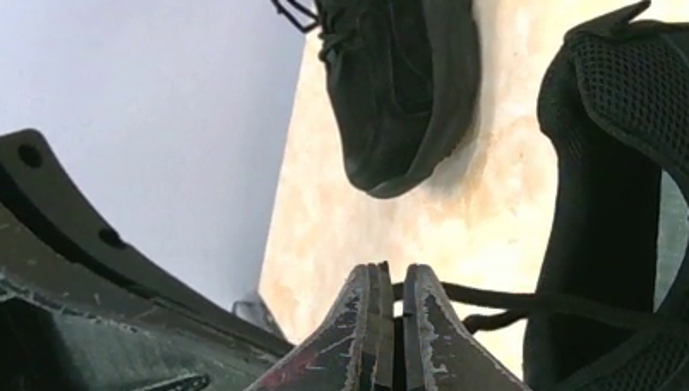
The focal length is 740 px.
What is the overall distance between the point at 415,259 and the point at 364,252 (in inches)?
3.12

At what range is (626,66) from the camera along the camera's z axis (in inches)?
6.44

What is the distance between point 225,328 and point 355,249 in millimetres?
374

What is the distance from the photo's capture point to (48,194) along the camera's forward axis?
8.31 inches

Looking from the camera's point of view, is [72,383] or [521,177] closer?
[72,383]

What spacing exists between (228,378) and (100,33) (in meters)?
0.607

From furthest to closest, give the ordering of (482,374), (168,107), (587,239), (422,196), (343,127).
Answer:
(168,107) → (422,196) → (343,127) → (587,239) → (482,374)

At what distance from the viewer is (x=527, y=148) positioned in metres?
0.379

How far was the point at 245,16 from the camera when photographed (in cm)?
76.2

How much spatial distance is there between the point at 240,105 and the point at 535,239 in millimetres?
482

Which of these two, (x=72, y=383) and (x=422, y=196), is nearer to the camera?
(x=72, y=383)

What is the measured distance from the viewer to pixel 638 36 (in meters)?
0.169

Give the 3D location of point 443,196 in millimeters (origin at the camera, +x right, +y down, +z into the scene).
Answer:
(61, 0, 454)

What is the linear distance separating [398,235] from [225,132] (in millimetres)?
341

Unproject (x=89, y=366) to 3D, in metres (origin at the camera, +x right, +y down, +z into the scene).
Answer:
(-0.064, 0.043, 0.196)

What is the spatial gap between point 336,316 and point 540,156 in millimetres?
278

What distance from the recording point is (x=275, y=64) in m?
0.786

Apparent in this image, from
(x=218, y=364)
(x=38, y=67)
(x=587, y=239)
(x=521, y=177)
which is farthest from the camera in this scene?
(x=38, y=67)

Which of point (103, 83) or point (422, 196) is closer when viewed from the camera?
point (422, 196)

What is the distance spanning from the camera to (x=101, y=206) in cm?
77.3

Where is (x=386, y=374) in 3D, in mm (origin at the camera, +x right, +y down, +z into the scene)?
(6, 23, 96)

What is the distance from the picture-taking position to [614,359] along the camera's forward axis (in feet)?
0.575

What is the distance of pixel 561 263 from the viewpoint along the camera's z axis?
8.41 inches
